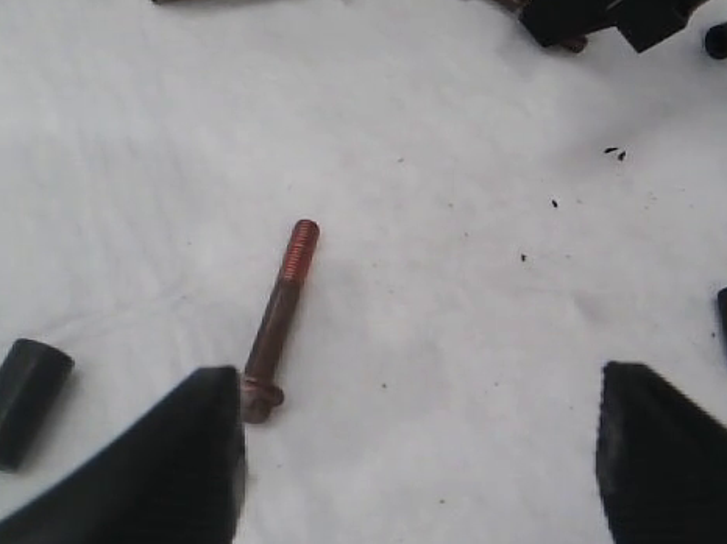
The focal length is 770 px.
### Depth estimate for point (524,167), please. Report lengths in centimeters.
33 cm.

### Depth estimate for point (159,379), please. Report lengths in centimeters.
25 cm.

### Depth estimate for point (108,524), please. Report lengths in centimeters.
8 cm.

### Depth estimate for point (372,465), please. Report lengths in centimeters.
26 cm.

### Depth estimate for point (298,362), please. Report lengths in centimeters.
27 cm.

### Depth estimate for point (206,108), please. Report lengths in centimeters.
30 cm.

